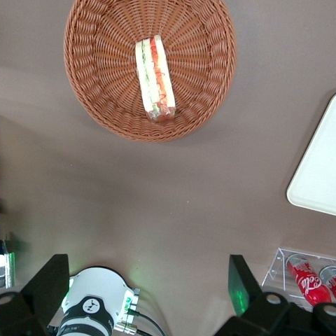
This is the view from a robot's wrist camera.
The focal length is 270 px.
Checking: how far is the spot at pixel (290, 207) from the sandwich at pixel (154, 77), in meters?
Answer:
0.427
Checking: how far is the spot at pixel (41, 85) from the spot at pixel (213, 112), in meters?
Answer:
0.344
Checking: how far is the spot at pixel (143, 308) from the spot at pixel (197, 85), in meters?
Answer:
0.624
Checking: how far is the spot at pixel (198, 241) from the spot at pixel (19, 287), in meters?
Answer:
0.518
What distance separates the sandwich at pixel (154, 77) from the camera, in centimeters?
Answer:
44.1
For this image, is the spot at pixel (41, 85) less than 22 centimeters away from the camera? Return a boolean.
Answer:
False
